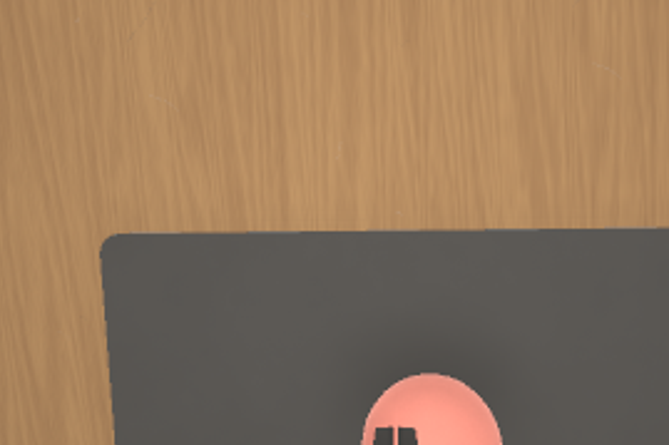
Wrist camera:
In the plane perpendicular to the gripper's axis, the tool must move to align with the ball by 2.1 cm to the right and 7.1 cm down.
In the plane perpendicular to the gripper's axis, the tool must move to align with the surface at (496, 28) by 5.0 cm to the right and 8.7 cm up.
